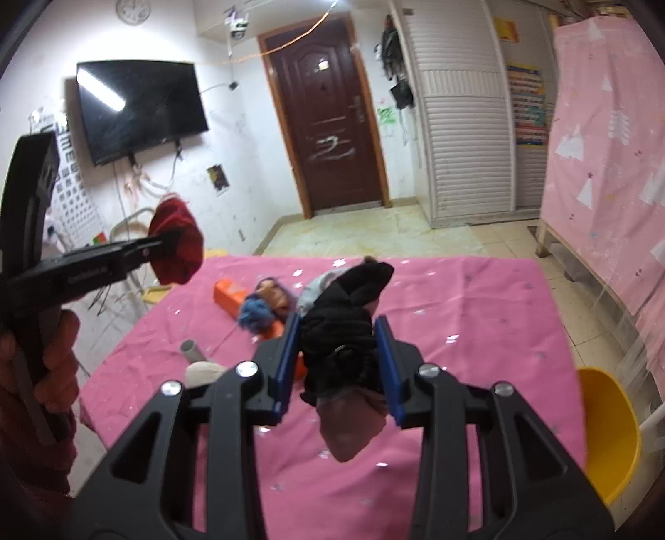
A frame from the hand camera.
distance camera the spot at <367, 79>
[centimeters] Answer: Around 184.8 cm
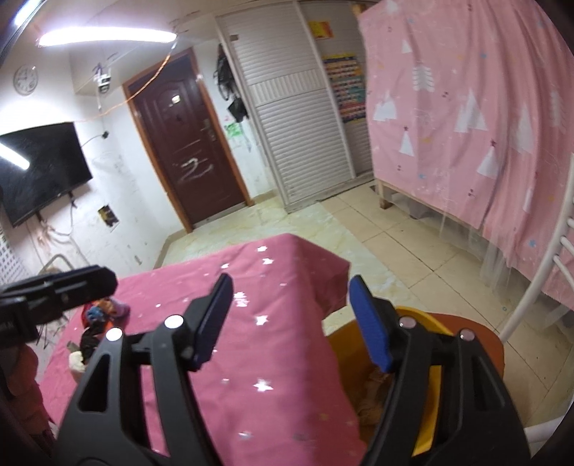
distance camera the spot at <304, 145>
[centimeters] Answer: Around 185.6 cm
